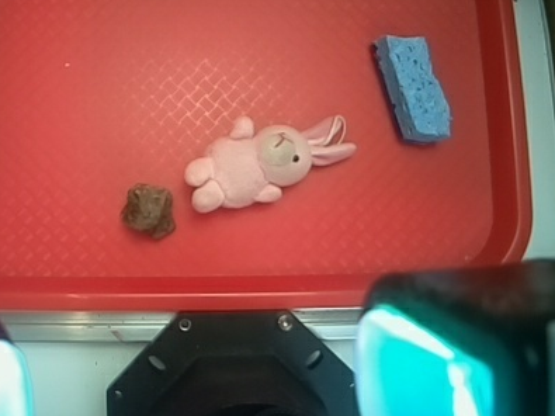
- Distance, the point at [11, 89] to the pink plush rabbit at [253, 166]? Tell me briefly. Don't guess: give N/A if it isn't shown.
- They're about 15.9 cm apart.
